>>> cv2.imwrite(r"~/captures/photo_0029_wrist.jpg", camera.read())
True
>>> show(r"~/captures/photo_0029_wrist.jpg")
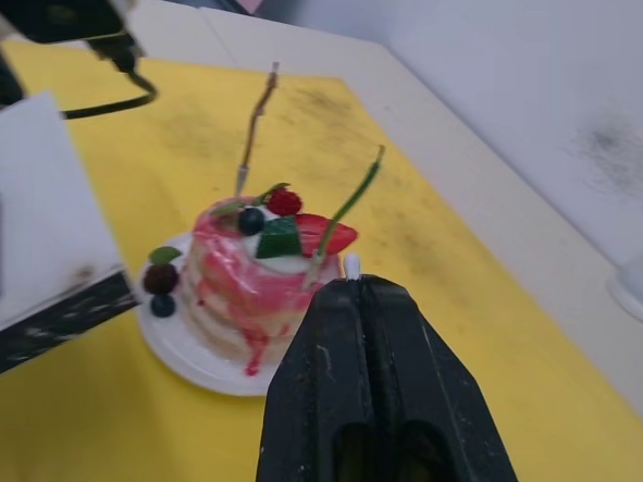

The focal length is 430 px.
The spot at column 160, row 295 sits 9.2 inches from the camera.
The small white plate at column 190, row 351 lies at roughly 8.7 inches from the camera.
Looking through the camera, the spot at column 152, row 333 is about 8.7 inches away.
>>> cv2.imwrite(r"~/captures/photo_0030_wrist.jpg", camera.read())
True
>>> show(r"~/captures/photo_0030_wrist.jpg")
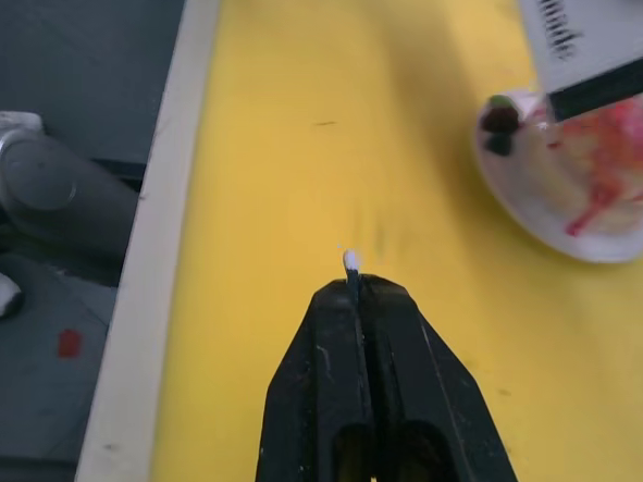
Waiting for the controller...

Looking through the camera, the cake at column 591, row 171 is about 7.8 inches away.
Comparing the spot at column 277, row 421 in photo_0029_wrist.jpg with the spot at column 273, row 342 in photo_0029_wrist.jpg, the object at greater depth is the spot at column 273, row 342 in photo_0029_wrist.jpg.
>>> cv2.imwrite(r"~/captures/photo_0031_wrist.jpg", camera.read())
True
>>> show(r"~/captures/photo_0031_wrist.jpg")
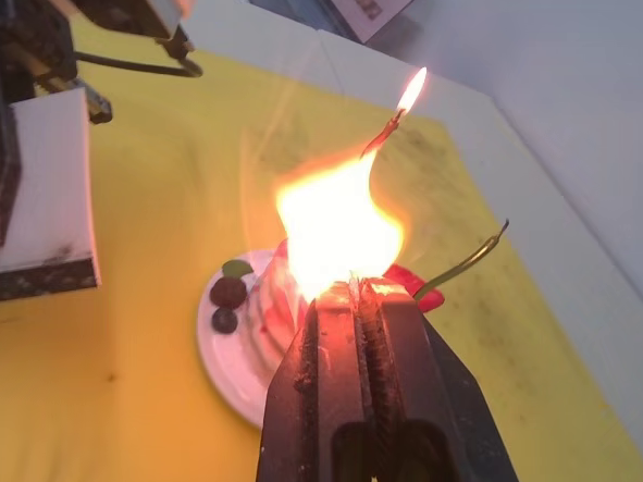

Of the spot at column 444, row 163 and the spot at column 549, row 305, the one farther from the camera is the spot at column 444, row 163.
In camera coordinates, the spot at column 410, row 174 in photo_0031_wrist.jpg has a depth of 18.4 inches.
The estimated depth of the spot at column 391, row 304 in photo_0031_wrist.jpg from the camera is 3.1 inches.
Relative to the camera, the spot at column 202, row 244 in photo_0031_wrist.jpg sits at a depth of 10.7 inches.
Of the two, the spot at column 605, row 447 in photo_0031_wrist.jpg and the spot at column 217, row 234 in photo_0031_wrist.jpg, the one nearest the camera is the spot at column 217, row 234 in photo_0031_wrist.jpg.
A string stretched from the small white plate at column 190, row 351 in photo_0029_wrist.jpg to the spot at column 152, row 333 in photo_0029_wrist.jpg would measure 0.9 inches.
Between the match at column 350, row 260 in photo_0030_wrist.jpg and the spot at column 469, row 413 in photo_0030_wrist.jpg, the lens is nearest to the spot at column 469, row 413 in photo_0030_wrist.jpg.
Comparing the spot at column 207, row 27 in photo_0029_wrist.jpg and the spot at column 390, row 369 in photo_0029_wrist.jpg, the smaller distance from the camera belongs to the spot at column 390, row 369 in photo_0029_wrist.jpg.
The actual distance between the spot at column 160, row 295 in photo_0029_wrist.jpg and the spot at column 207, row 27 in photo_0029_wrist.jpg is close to 19.3 inches.
